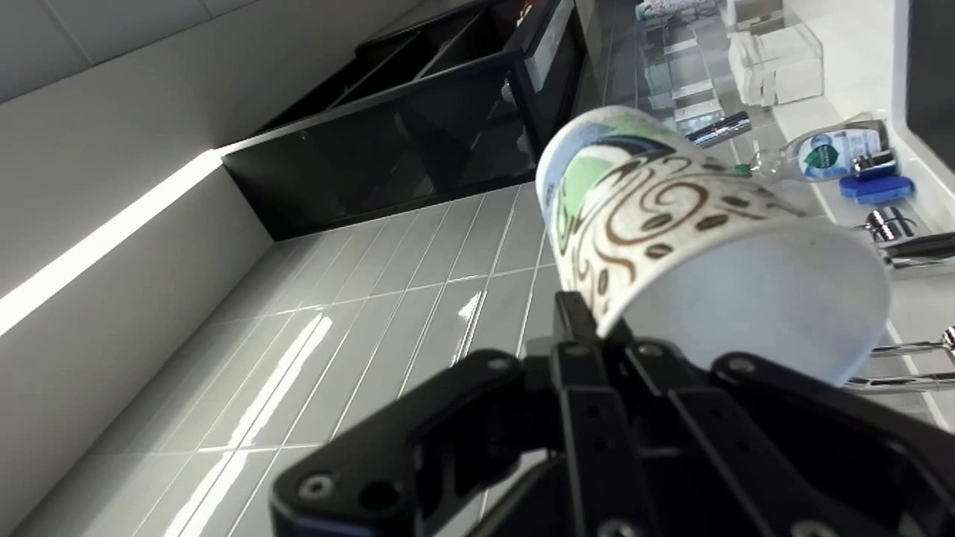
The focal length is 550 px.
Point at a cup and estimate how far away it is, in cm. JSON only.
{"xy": [668, 232], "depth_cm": 13.7}
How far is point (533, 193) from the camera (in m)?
1.41
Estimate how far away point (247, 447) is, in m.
1.00
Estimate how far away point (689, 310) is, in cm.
19.7
